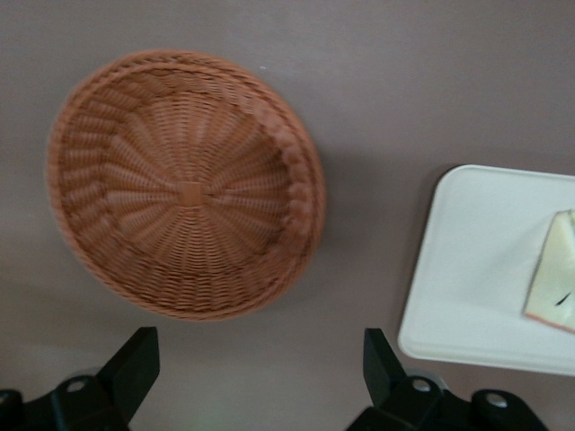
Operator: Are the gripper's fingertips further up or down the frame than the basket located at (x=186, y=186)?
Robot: The gripper's fingertips are further down in the frame.
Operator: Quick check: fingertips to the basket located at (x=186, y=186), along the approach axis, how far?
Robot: About 24.6 cm.
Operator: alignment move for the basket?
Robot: Just 10.5 cm to the left and 5.1 cm up.
